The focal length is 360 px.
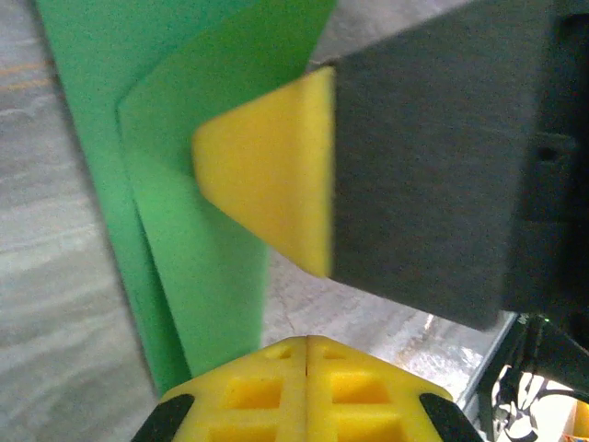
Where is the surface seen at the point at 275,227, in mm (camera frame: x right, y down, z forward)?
(-4, 1, 68)

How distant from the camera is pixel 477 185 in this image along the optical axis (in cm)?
5.6

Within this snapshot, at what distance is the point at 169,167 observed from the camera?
0.279 ft

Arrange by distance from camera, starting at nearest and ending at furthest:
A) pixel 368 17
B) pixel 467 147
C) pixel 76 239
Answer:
1. pixel 467 147
2. pixel 76 239
3. pixel 368 17

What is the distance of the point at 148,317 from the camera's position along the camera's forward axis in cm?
8.8

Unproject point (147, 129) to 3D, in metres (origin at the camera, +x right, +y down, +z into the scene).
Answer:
(-0.034, -0.021, 0.080)

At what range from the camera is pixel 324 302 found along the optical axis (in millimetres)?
133

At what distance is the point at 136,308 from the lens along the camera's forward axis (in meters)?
0.086

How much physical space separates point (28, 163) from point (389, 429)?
0.081 meters

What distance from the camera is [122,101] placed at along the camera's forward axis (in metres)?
0.076

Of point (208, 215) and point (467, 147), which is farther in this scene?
point (208, 215)

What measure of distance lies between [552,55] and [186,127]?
7.5 centimetres

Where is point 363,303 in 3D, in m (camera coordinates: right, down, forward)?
(0.027, 0.034, 0.150)

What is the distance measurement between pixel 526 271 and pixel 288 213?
0.159 feet

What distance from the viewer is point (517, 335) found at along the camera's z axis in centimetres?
29.7

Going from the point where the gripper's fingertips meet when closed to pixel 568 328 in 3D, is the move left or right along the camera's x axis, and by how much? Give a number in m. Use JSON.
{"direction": "right", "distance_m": 0.053}

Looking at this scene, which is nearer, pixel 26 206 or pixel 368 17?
pixel 26 206

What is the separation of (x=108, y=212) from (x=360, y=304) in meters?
0.104

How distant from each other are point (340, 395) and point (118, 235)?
0.059m

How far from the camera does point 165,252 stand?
8.8 centimetres

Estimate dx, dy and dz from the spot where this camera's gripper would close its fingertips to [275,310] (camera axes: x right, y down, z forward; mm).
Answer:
(-9, -6, 25)

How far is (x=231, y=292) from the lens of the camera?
103 mm

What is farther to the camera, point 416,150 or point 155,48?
point 155,48

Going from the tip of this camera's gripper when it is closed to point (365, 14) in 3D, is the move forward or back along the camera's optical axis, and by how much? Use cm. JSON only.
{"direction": "forward", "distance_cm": 3.3}

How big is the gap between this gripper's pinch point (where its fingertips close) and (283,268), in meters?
0.032

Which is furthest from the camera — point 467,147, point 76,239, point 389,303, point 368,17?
point 389,303

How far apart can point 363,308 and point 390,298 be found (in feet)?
0.296
